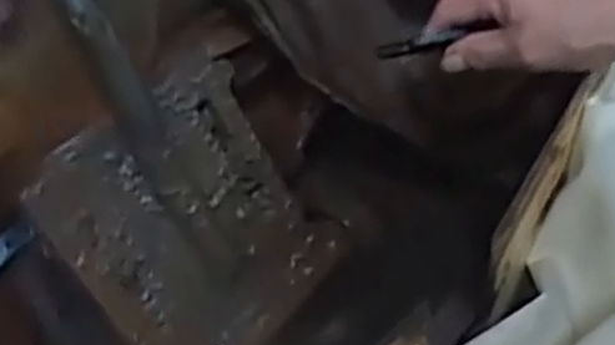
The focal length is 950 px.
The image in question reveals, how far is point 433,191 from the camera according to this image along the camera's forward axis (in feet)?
2.382

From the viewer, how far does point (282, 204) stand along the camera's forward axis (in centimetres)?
64.4

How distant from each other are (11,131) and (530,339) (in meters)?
0.292

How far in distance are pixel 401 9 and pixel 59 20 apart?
242 millimetres

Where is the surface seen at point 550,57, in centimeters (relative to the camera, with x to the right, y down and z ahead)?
(13.1, -6.2, 50.8)

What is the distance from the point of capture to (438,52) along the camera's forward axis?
56.7 centimetres

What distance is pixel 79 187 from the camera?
0.544 meters

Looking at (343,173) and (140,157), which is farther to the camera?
(343,173)

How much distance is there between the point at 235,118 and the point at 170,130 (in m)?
0.058

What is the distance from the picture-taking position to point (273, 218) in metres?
0.639

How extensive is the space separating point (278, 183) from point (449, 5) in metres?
0.173

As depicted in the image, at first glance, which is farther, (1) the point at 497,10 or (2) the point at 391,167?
(2) the point at 391,167

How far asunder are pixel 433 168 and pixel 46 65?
31.8cm

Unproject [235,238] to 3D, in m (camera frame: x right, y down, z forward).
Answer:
(-0.046, 0.042, 0.610)

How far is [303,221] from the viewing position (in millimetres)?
664

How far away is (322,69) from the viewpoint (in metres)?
0.651

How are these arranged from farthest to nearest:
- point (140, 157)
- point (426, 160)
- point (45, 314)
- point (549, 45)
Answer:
point (426, 160) > point (45, 314) > point (140, 157) > point (549, 45)

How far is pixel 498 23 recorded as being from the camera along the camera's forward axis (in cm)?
53.1

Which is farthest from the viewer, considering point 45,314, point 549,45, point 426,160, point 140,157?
point 426,160

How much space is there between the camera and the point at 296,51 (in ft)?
2.089

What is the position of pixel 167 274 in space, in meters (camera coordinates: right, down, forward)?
(-0.083, 0.061, 0.577)

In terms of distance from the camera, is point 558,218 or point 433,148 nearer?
point 558,218

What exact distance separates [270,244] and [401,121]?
12.9cm
